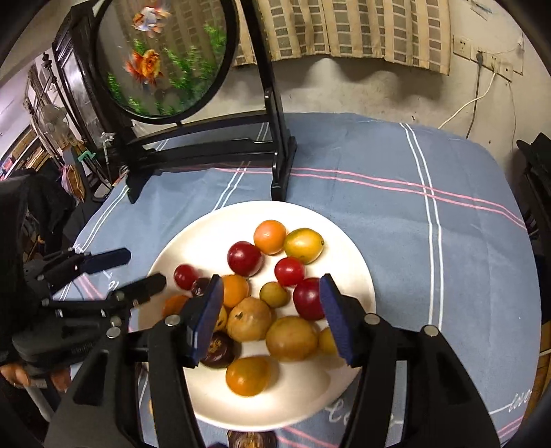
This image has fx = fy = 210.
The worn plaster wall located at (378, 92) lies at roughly six hundred sixty-seven millimetres from the camera.
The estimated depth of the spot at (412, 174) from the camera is two hundred fifty-nine millimetres.
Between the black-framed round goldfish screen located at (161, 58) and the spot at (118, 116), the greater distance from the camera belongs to the spot at (118, 116).
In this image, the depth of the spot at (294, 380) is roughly one hundred fifty-six millimetres.
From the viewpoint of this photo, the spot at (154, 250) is two hundred eighty-six millimetres away.
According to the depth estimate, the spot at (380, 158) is two hundred ninety-four millimetres from the camera.
